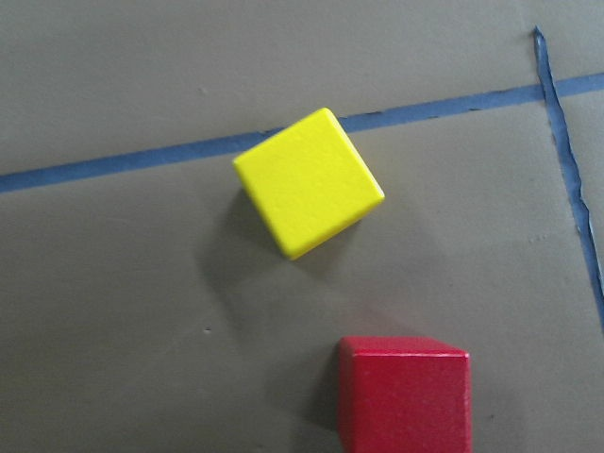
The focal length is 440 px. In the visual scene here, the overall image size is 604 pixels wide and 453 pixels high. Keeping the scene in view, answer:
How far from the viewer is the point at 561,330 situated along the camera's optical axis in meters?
0.235

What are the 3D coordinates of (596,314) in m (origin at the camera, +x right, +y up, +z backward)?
(0.160, -0.047, -0.237)

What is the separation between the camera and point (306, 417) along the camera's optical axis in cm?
22.4

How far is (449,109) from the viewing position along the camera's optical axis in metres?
0.247

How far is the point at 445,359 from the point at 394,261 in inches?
2.56

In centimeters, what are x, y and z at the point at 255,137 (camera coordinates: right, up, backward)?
(-2.6, 5.0, -24.0)

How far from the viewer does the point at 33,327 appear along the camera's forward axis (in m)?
0.223

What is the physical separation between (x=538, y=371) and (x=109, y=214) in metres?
0.243

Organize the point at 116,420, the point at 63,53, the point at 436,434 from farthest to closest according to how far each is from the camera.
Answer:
the point at 63,53
the point at 116,420
the point at 436,434

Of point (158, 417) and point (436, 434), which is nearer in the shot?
point (436, 434)

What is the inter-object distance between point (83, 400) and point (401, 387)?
15.7 cm

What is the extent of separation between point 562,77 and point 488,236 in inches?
4.11

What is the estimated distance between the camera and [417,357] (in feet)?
0.601

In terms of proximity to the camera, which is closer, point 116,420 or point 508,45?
point 116,420

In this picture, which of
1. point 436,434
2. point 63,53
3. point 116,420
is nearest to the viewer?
point 436,434

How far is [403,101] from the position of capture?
24.6 centimetres

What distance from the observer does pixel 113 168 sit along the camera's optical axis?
0.235 m

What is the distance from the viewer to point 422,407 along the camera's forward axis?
18.0 cm

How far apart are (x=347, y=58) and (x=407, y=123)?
0.162 ft

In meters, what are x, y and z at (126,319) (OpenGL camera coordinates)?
(-0.090, -0.047, -0.226)

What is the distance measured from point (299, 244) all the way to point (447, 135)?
118 millimetres

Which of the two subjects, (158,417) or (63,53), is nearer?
(158,417)

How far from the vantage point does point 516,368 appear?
232 millimetres
